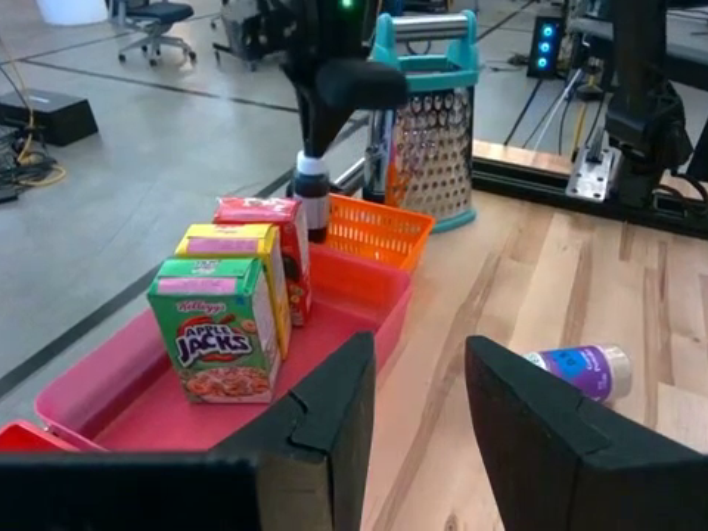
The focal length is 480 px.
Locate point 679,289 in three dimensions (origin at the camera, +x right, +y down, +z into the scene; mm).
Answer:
(361, 27, 509)

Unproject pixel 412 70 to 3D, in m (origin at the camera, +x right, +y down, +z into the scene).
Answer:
(0.066, -0.217, 0.530)

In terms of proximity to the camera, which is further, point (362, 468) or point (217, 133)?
point (217, 133)

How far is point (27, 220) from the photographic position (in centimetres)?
229.3

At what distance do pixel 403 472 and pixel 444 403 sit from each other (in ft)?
0.241

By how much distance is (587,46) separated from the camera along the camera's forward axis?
0.971 metres

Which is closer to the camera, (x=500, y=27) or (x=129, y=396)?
(x=129, y=396)

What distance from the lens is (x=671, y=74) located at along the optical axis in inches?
32.79

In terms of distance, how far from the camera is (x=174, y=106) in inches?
135.36

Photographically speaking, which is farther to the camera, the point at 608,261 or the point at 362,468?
the point at 608,261

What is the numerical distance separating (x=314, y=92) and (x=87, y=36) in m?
5.573

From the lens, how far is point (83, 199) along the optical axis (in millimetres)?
2432

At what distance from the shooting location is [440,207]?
602 millimetres

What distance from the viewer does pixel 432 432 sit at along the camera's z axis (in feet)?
1.242

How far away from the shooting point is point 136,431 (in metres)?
0.385

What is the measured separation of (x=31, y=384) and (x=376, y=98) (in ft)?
5.357

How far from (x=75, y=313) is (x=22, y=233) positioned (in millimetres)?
716

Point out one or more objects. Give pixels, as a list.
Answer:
- office chair (154,18)
